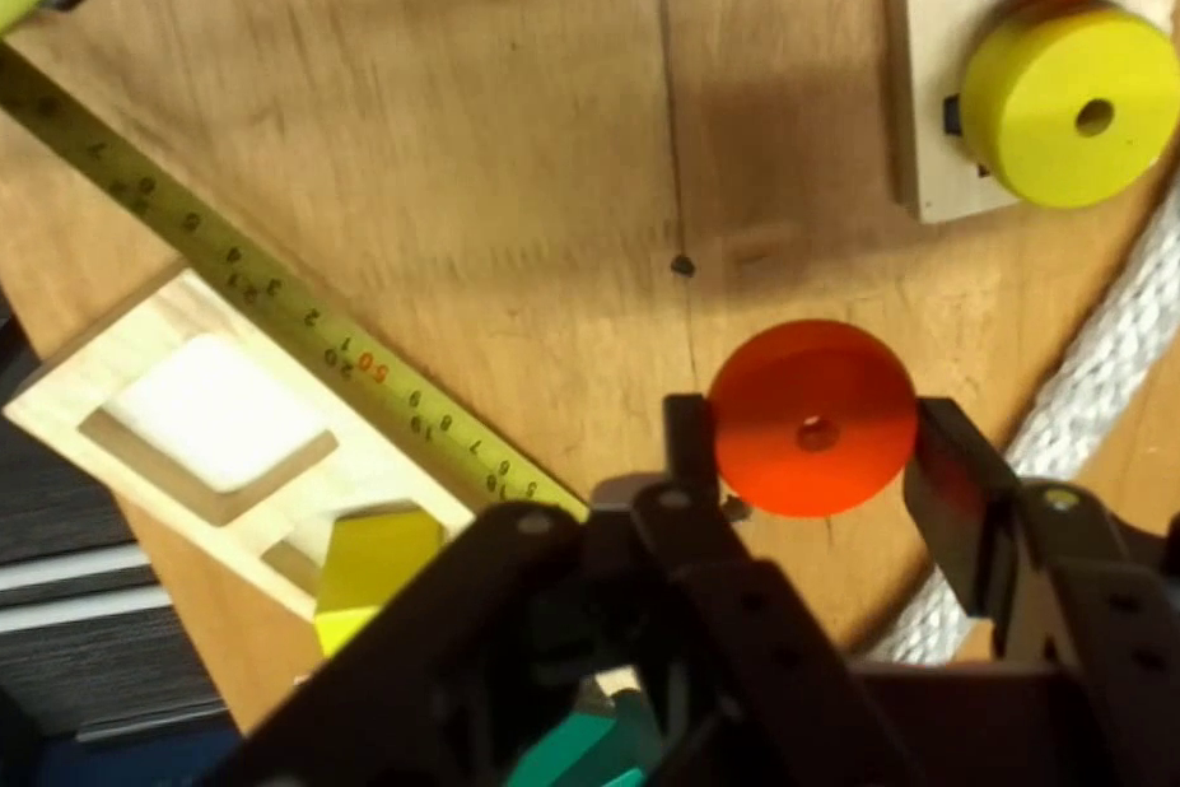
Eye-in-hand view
> If the image were rotated 180 degrees, which side would the yellow disc @ column 1073, row 78 be on, right or left?
[A] right
[B] left
B
> Spin the picture a full turn in its own plane. Which side of the yellow disc @ column 1073, row 78 is the orange disc @ column 812, row 400 on then, right or left?
[A] left
[B] right
A
> When the orange disc @ column 812, row 400 is dragged toward the photo's centre, which side of it trails, right or left?
[A] left
[B] right
B
> With pixel rows counted downward from the top edge, which has the smaller row number, the yellow disc @ column 1073, row 78 or the orange disc @ column 812, row 400?
[A] the yellow disc
[B] the orange disc
A
